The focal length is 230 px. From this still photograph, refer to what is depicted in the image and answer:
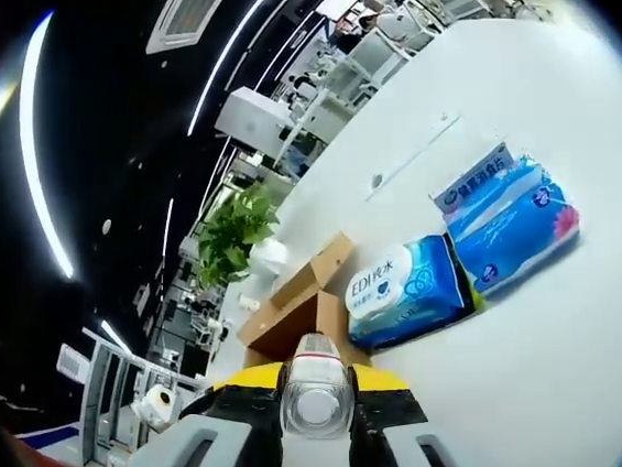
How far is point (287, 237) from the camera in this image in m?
0.906

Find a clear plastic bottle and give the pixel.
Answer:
[316, 387]

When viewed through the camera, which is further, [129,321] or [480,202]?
[129,321]

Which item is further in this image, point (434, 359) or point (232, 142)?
point (232, 142)

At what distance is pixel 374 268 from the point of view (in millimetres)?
267

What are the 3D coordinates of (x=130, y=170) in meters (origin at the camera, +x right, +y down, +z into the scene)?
(-2.712, -1.040, 2.643)

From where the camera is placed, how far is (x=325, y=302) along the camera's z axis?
298mm

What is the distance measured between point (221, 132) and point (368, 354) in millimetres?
6099

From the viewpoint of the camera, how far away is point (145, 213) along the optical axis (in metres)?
3.643

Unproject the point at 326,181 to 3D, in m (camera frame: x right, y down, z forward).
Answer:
(0.054, -0.186, 0.812)

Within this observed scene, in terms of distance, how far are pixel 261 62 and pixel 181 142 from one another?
3166mm

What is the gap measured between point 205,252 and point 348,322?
494mm

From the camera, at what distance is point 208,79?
3.102 metres

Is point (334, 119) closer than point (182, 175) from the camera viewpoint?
Yes

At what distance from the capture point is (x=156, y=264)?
4889 millimetres

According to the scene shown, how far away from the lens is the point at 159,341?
4.522 metres

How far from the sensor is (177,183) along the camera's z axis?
14.423 ft

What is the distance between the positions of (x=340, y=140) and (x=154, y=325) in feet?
20.366
